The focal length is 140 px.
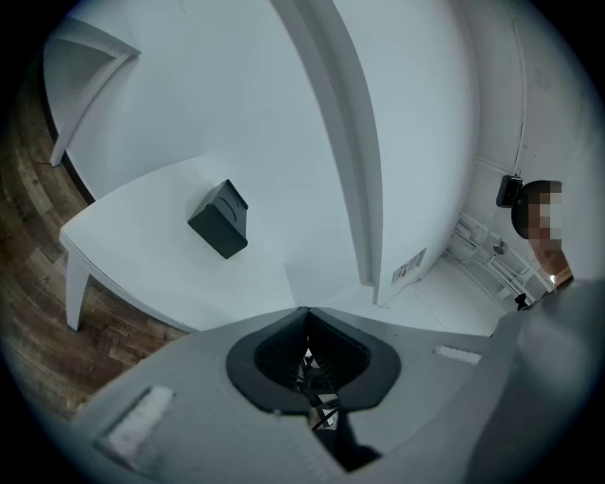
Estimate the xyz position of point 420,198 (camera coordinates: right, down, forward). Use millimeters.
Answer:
(806, -286, 807)

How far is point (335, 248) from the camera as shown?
0.985 metres

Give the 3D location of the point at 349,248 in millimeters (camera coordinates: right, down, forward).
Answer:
(341, 60, 1037)

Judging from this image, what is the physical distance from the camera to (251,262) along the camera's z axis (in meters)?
0.512

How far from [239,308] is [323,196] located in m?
0.641

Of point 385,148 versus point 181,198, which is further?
point 385,148

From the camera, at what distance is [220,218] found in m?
0.290

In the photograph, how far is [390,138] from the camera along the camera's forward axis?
1.650ft

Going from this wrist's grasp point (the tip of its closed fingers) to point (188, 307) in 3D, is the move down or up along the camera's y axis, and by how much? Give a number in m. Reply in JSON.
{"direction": "down", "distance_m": 0.058}

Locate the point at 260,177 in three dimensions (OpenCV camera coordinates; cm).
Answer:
(-19.2, -27.9, 58.8)

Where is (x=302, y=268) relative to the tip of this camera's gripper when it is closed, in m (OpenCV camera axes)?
(-0.013, 0.151, 0.888)

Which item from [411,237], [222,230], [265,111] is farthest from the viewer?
[411,237]

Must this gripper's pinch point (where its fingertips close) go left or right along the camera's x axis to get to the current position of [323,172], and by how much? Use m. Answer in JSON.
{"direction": "right", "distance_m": 0.091}

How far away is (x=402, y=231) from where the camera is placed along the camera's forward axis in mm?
920

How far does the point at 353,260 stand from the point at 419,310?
4.875 ft

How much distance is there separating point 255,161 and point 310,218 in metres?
0.407

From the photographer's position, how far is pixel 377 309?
1.814m

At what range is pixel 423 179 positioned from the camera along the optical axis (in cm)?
72.0

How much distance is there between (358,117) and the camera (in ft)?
1.635

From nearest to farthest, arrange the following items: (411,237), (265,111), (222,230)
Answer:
1. (222,230)
2. (265,111)
3. (411,237)

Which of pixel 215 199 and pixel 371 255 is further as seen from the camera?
pixel 371 255

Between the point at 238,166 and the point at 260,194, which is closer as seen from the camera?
the point at 238,166

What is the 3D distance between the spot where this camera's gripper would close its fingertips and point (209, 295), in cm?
24.5

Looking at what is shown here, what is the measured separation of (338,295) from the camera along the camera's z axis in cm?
141.6

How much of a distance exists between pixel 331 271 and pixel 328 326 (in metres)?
1.075

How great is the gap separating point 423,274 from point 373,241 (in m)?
1.601

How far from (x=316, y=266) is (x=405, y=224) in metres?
0.711
